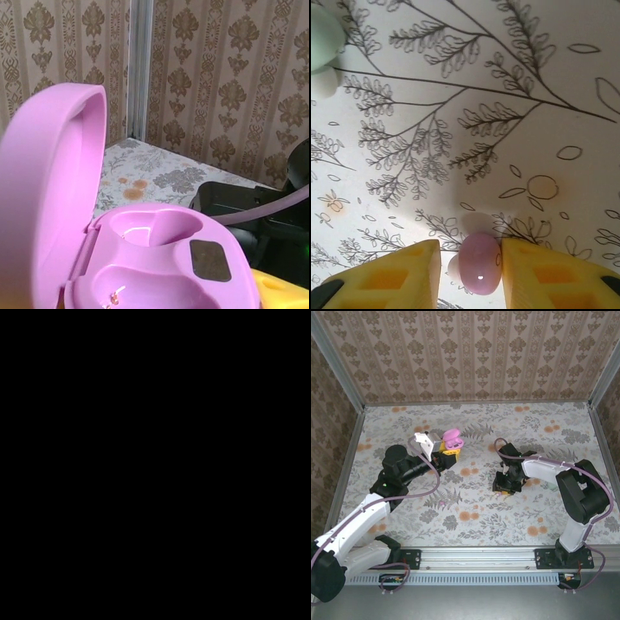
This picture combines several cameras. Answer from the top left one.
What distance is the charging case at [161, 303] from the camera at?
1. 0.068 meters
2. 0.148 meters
1
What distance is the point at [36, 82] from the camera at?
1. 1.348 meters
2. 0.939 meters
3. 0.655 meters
3
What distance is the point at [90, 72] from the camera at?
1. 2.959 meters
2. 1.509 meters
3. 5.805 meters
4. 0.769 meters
4
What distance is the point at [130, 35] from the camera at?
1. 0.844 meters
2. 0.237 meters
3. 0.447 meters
1
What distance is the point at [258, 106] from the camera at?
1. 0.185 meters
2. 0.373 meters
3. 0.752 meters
3
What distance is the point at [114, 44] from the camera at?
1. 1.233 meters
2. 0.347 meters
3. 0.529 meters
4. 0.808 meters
4
